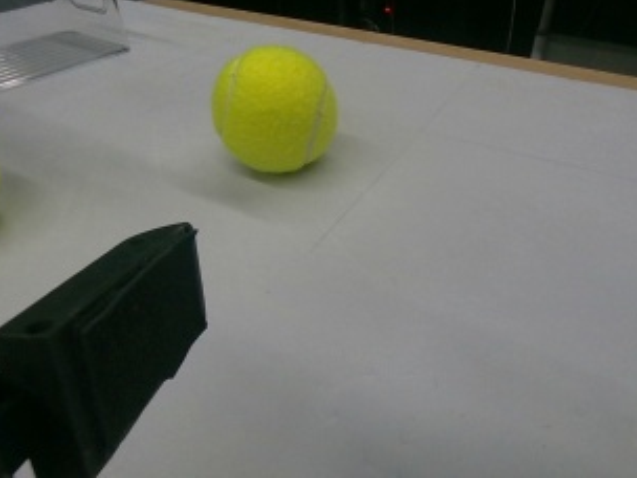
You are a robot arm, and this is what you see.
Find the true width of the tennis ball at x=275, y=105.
Looks like 6.2 centimeters.
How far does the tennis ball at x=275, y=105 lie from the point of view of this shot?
Roughly 21.7 centimeters from the viewpoint.
